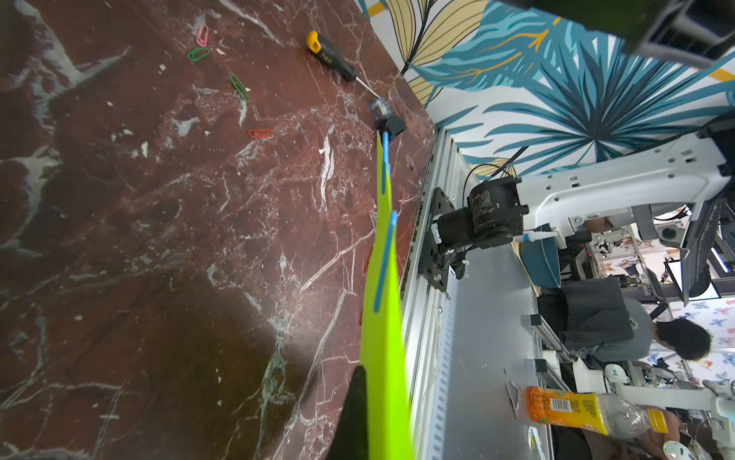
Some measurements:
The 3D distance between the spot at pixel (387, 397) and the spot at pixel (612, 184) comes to 15.9 inches.
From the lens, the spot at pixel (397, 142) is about 19.0 inches away.
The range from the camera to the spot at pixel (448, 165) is 24.5 inches.
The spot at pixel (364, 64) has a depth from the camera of 18.5 inches.
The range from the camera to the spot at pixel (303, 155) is 12.4 inches.
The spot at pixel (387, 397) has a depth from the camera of 2.7 inches.
